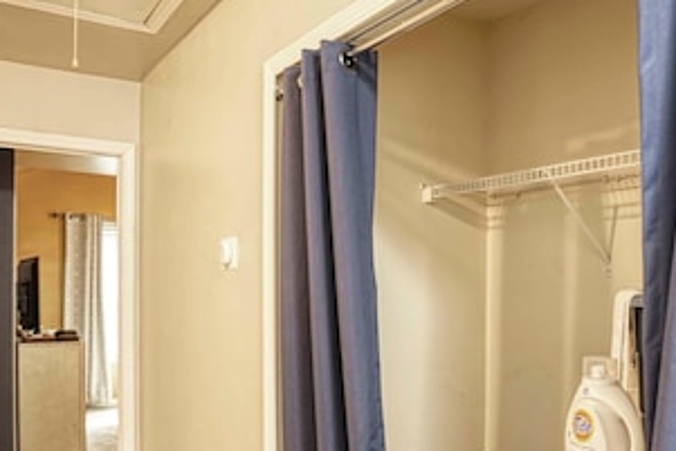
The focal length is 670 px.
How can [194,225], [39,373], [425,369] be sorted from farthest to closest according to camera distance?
[39,373] → [194,225] → [425,369]

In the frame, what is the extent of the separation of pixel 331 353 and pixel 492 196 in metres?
1.06

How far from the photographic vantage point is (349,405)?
1596 mm

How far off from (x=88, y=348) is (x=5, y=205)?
3.86 meters

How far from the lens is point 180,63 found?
3.01 meters

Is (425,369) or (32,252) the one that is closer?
(425,369)

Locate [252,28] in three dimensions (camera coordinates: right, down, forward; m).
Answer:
(-0.26, -0.63, 2.32)

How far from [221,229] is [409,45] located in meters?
0.93

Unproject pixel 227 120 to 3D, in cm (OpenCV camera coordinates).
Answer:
(-37, -36, 249)

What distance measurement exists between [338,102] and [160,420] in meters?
2.04

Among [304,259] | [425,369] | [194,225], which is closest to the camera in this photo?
[304,259]

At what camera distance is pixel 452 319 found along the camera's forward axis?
2.38 m

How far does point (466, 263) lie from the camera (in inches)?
95.8

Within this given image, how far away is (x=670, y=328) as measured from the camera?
800mm

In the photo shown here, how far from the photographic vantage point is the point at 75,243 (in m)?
7.67

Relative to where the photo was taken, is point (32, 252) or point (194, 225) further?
point (32, 252)

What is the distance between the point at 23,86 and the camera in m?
3.36

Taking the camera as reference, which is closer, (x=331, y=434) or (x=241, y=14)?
(x=331, y=434)

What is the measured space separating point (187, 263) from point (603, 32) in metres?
1.78

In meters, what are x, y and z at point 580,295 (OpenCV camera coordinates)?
(0.80, 0.23, 2.12)

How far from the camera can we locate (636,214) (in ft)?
6.42

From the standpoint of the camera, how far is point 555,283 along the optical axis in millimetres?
2202

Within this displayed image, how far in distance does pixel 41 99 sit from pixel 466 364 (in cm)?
234
